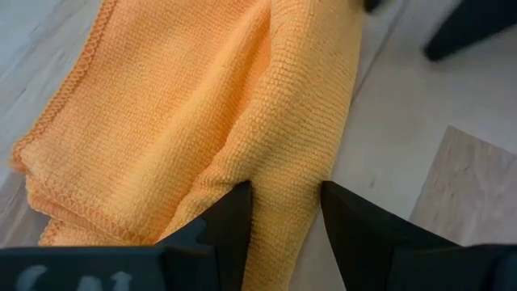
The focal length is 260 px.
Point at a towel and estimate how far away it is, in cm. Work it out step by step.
Pixel: (198, 105)
Opposite edges: (57, 91), (336, 152)
Size in the image = sqrt((336 - 57)^2 + (152 - 91)^2) = 286 px
Physical size: about 12.5 cm
Distance from the camera = focal length * physical size / size in the image = 260 * 12.5 / 286 = 11.4 cm
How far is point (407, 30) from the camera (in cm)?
12.0
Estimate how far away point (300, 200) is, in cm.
10.0
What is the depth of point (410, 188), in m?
0.103
